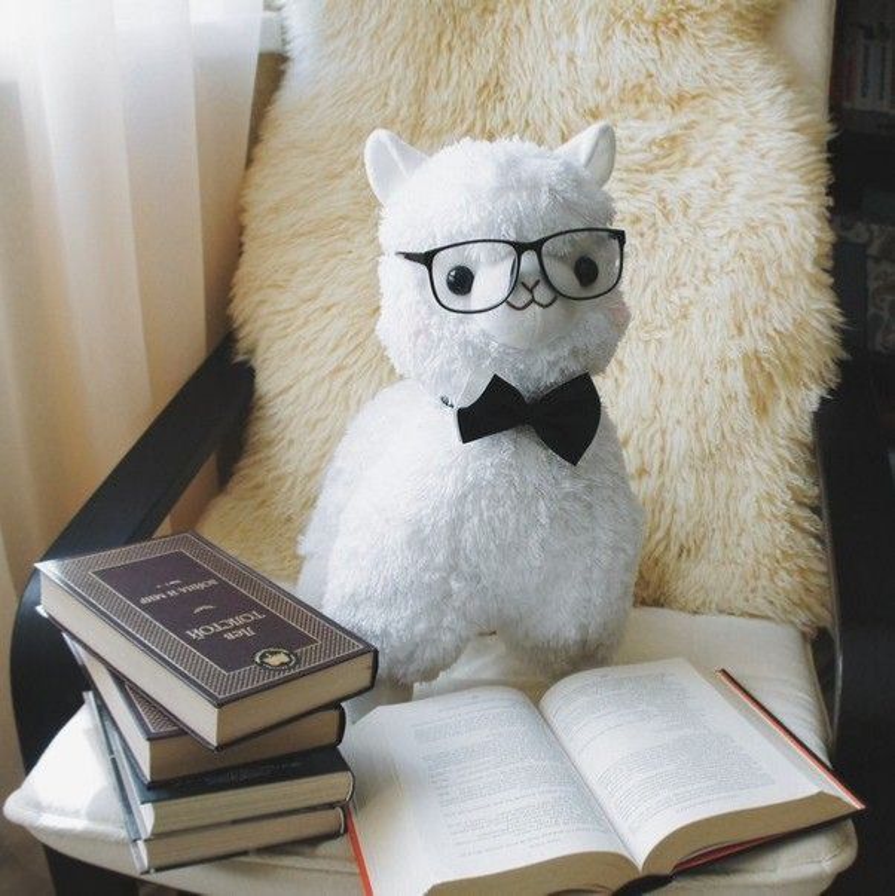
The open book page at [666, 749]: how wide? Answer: Just about 11.0 centimeters.
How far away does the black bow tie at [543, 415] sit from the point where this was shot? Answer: Estimated at 97.3 centimeters.
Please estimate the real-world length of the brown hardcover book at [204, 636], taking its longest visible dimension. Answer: I'd guess 19.7 centimeters.
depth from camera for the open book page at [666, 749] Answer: The camera is 93.6 centimeters from the open book page at [666, 749].
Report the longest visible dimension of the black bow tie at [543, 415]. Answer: Around 8.5 centimeters, longest side.
